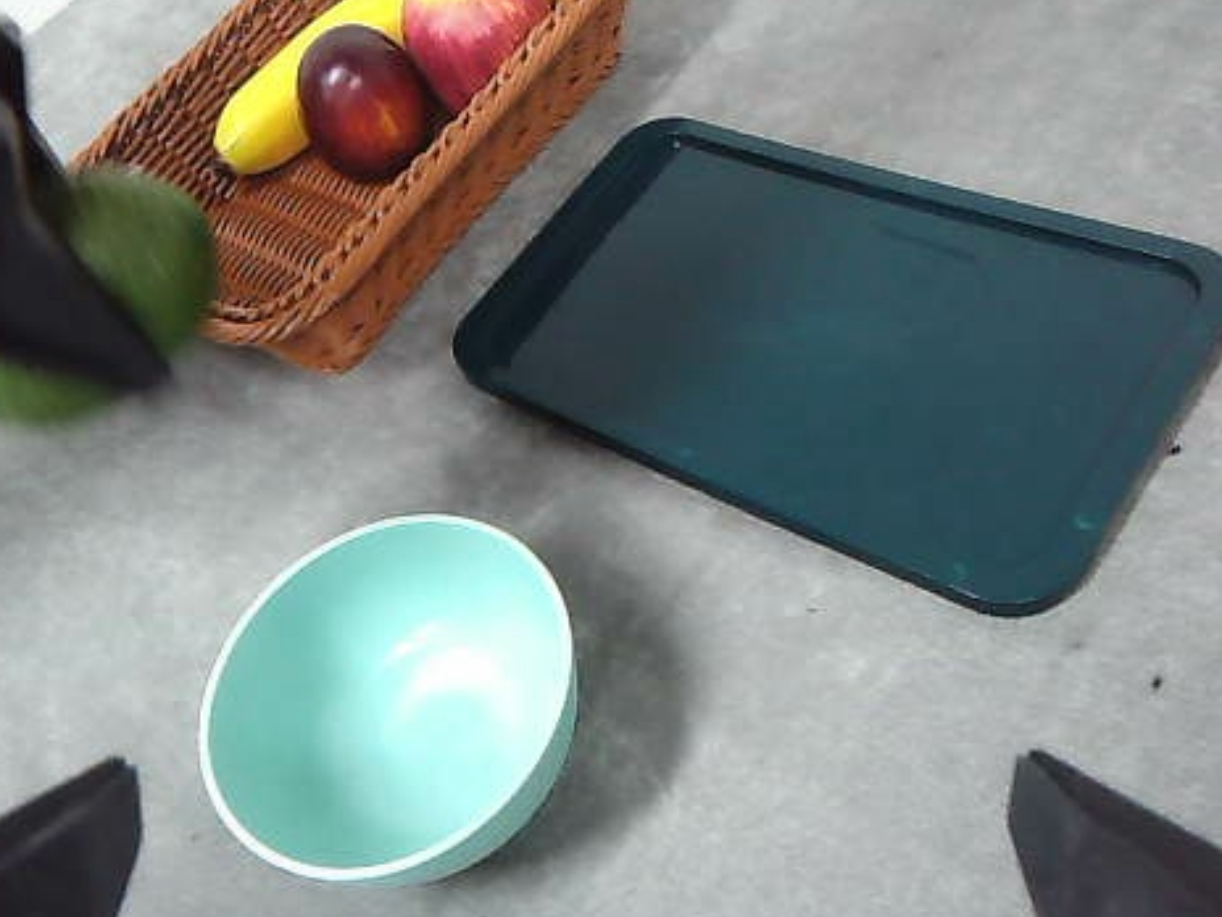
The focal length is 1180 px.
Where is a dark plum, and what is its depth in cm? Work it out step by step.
Location: (362, 98)
Endpoints: (314, 148), (407, 55)
Span in the image = √((407 − 314)² + (148 − 55)²) = 132 px
Physical span ≈ 6.1 cm
Depth = focal length × physical span ÷ span in the image = 1180 × 6.1 ÷ 132 = 54.5 cm
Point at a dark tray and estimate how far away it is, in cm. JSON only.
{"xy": [846, 354], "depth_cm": 44.8}
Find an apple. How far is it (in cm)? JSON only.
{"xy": [475, 19], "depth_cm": 52.6}
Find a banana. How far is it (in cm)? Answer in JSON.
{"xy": [277, 88], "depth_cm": 56.9}
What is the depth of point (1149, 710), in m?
0.348
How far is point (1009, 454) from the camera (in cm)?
40.4
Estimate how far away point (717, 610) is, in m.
0.407
